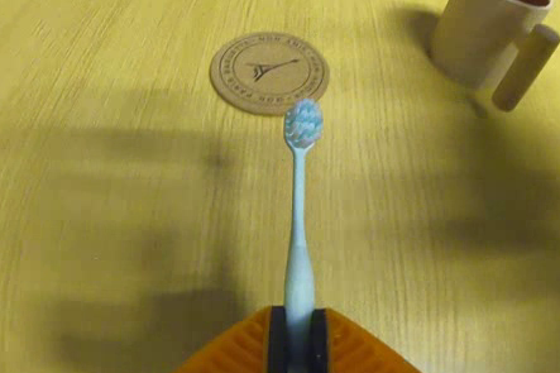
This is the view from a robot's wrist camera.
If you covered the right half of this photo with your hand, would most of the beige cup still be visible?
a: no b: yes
a

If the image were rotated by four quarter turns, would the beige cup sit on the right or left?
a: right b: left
a

